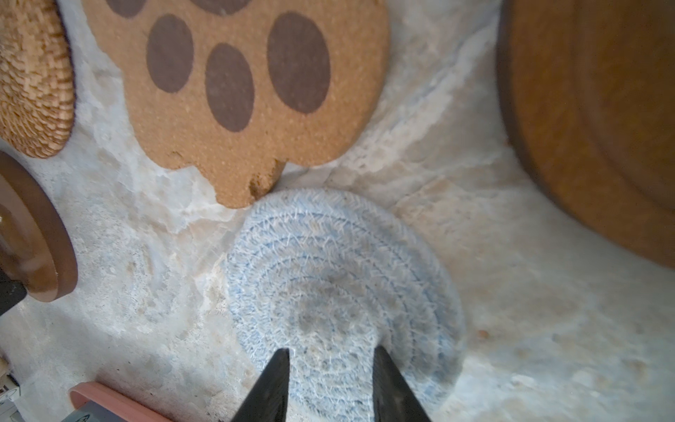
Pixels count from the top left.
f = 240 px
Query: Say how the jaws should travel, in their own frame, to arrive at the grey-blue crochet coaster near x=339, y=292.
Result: 0.7 centimeters right, 2.6 centimeters up and 0.9 centimeters forward.
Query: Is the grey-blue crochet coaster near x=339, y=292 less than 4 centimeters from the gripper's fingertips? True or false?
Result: True.
